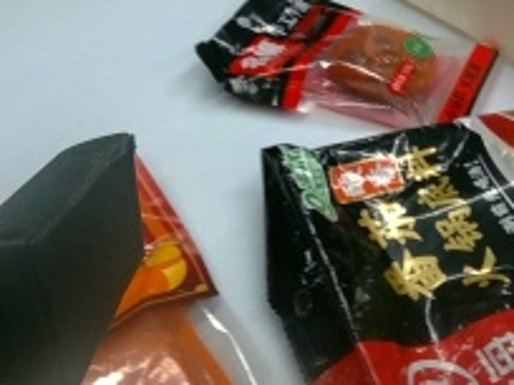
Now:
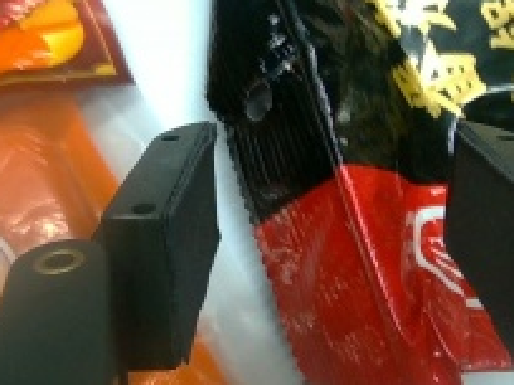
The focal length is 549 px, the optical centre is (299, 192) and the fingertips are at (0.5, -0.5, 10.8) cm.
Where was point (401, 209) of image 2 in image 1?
[398, 365]
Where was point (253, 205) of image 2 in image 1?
[306, 370]
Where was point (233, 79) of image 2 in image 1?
[284, 289]
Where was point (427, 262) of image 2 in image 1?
out of view
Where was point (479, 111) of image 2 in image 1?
[444, 294]
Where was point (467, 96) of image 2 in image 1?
[434, 284]
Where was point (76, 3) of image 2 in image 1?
[179, 245]
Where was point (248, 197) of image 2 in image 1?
[302, 365]
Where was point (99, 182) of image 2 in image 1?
[208, 362]
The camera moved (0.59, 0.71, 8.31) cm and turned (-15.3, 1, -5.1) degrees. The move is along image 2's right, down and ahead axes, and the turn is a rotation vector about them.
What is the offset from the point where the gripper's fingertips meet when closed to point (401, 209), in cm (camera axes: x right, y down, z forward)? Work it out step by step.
Same point in image 1: (398, 365)
Lens distortion: small
With the camera's turn undone = (398, 365) rotated by (15.3, -1, 5.1) degrees = (375, 220)
Parallax in x = 375 - 401 = -26 px
Pixels from centre = 375 - 299 = 76 px
Depth = (focal length * move right - pixels from centre * move ahead) / parallax = (549 * 0.59 - 76 * 8.31) / (-26) = (323.91 - 631.56) / (-26) = -307.65 / (-26) = 11.8 cm
Right of the camera = (x - centre x) * depth / focal length = (401 - 299) * 11.8 / 549 = 2.2 cm
Down from the camera = (y - centre y) * depth / focal length = (209 - 192) * 11.8 / 549 = 0.4 cm
From the fingertips = (right, down, depth) - fingertips = (2.2, 0.4, 11.8) - (0.5, -0.5, 10.8) = (1.7, 0.9, 1.0) cm
Between the fingers? maybe
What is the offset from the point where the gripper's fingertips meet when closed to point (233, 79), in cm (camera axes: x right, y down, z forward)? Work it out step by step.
Same point in image 1: (284, 289)
Lens distortion: small
With the camera's turn undone = (284, 289) rotated by (15.3, -1, 5.1) degrees = (273, 139)
Parallax in y = 139 - 79 = 60 px
Pixels from centre = 139 - 192 = -53 px
Depth = (focal length * move down - pixels from centre * move ahead) / parallax = (549 * 0.71 - (-53) * 8.31) / 60 = (389.79 - (-440.43)) / 60 = 830.22 / 60 = 13.8 cm
Right of the camera = (x - centre x) * depth / focal length = (233 - 299) * 13.8 / 549 = -1.7 cm
Down from the camera = (y - centre y) * depth / focal length = (79 - 192) * 13.8 / 549 = -2.8 cm
From the fingertips = (right, down, depth) - fingertips = (-1.7, -2.8, 13.8) - (0.5, -0.5, 10.8) = (-2.2, -2.3, 3.0) cm
Between the fingers? no
